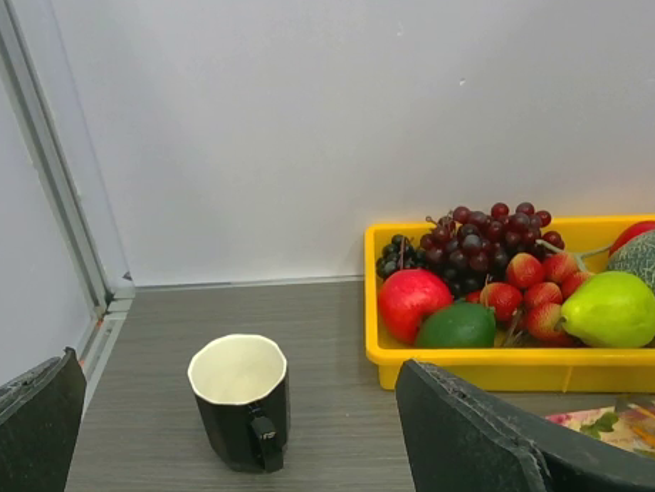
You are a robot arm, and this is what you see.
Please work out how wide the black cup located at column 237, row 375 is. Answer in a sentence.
The true width of the black cup located at column 237, row 375 is 74 millimetres.
